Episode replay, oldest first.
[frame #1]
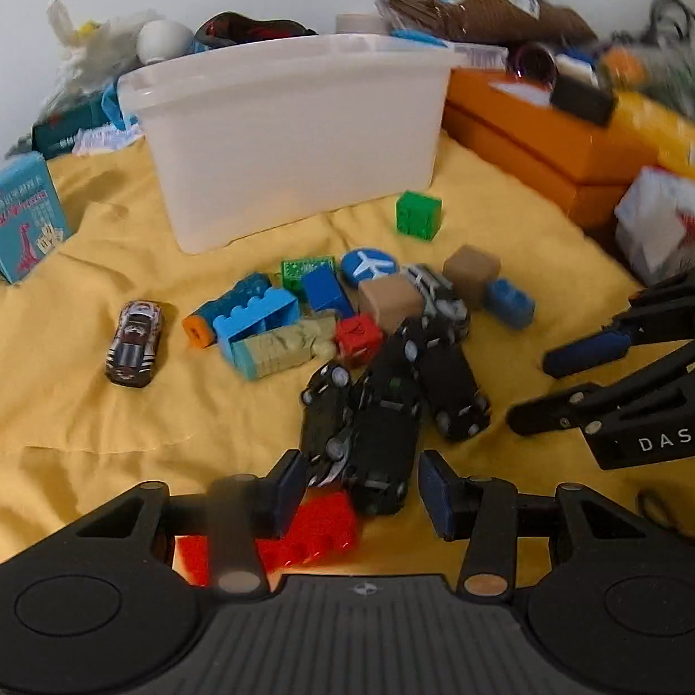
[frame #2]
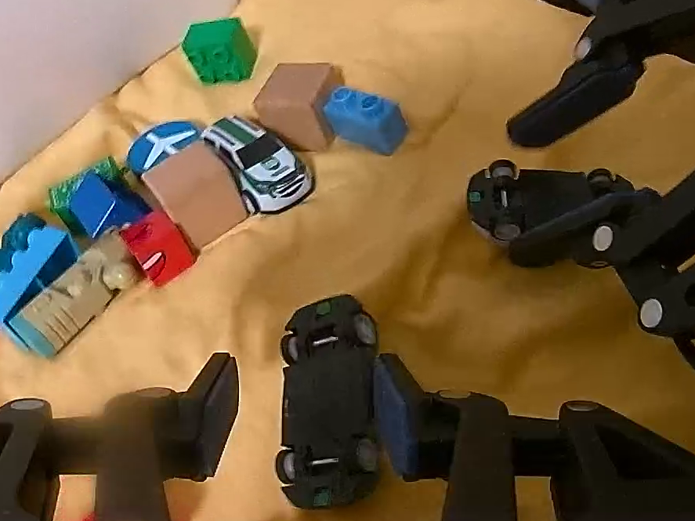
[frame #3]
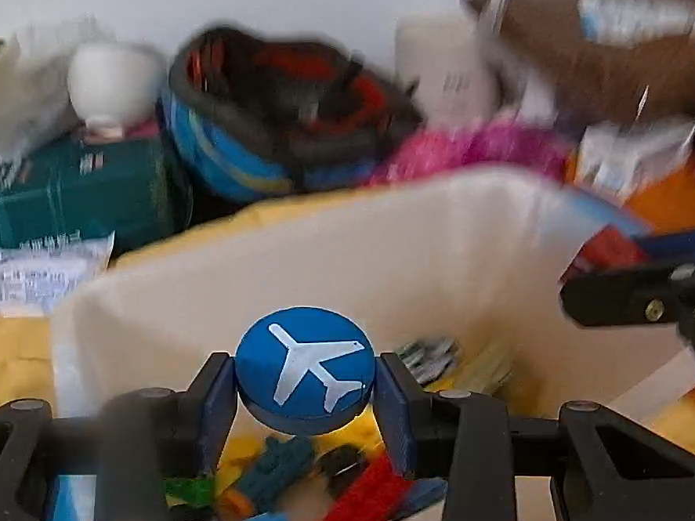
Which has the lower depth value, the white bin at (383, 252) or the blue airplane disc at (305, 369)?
blue airplane disc
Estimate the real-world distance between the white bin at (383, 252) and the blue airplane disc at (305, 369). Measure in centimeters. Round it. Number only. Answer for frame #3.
19
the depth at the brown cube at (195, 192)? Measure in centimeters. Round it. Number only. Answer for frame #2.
22
